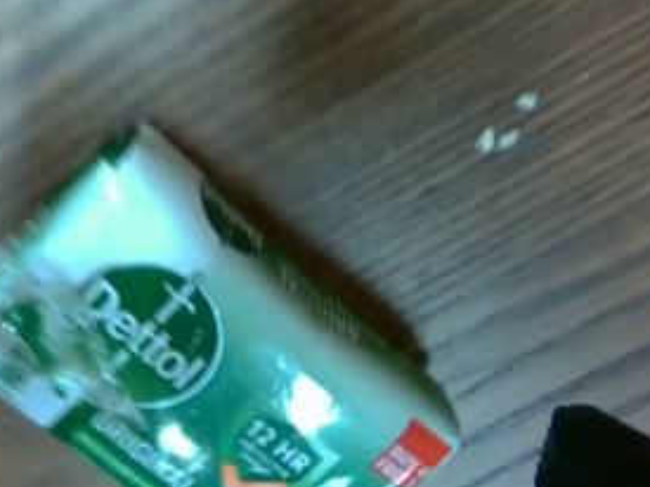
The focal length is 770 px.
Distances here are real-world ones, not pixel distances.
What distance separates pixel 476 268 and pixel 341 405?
44 millimetres

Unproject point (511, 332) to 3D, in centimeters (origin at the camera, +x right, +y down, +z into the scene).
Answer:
(3.8, 1.8, 17.5)

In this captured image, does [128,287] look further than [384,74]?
No

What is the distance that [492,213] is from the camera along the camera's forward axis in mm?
165

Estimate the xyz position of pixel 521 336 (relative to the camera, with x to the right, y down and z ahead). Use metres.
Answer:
(0.040, 0.019, 0.176)

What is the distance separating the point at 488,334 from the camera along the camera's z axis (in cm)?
17.5

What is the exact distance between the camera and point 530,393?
18.2cm

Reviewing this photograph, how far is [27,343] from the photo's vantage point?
133 mm

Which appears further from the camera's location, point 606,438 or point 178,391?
point 178,391

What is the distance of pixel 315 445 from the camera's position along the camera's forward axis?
14.6cm

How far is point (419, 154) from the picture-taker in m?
0.158

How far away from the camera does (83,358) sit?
134mm

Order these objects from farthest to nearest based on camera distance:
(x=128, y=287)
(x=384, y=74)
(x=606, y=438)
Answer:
(x=384, y=74) > (x=128, y=287) > (x=606, y=438)

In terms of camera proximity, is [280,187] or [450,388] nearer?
[280,187]

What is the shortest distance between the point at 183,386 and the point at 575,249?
0.085 m

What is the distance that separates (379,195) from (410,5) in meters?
0.038

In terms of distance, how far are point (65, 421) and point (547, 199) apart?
104 mm

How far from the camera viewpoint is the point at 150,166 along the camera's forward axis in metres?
0.128

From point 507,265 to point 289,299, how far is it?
5.2 centimetres

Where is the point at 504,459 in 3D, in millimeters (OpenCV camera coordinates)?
(38, 48, 188)

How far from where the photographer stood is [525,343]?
0.580ft

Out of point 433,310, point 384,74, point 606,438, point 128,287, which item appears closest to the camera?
point 606,438

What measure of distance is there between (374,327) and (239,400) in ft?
0.135
